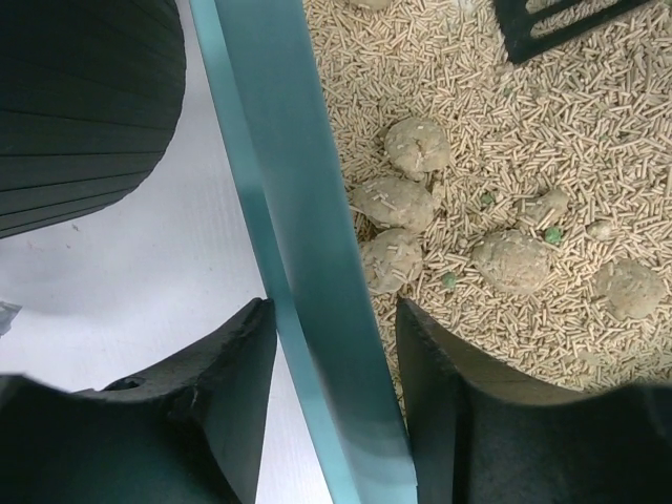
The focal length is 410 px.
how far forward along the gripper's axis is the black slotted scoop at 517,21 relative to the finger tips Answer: Something like 13 cm.
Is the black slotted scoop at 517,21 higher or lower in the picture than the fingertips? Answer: In the picture, the black slotted scoop at 517,21 appears higher than the fingertips.
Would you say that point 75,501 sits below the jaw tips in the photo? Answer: Yes.
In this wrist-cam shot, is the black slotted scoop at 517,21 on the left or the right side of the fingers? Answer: Confirmed: right.
